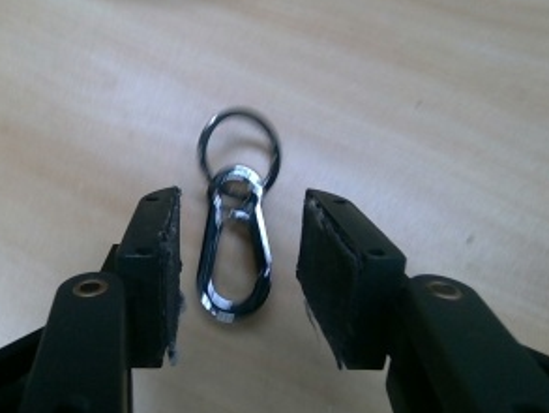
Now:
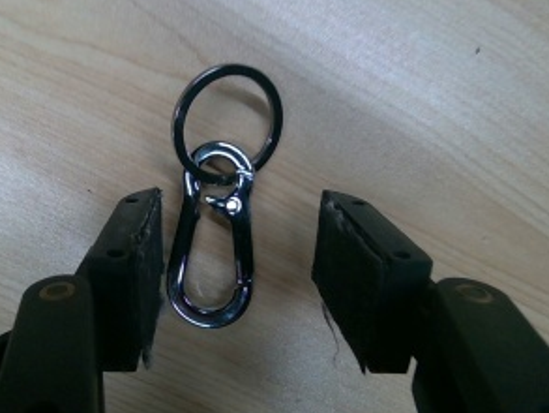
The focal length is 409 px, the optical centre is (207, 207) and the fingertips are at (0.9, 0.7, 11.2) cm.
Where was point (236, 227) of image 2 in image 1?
[252, 234]
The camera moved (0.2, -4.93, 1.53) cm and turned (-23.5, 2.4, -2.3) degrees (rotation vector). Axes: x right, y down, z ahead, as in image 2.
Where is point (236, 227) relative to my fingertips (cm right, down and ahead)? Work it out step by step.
Same point in image 1: (252, 234)
Lens distortion: small
Without the rotation = (252, 234) rotated by (23.5, -2.4, 2.3) degrees = (239, 62)
Parallax in y = 62 - 227 = -165 px
Pixels from centre = 62 - 207 = -145 px
Depth = (focal length × move down - pixels from centre × move ahead) / parallax = (409 × (-4.93) - (-145) × 1.53) / (-165) = (-2016.37 - (-221.85)) / (-165) = -1794.52 / (-165) = 10.9 cm
Right of the camera = (x - centre x) × depth / focal length = (236 - 207) × 10.9 / 409 = 0.8 cm
Down from the camera = (y - centre y) × depth / focal length = (227 - 207) × 10.9 / 409 = 0.5 cm
Offset = (right, down, depth) - fingertips = (0.8, 0.5, 10.9) - (0.9, 0.7, 11.2) = (-0.1, -0.2, -0.3) cm
Would closing now pinch that exact spot? yes
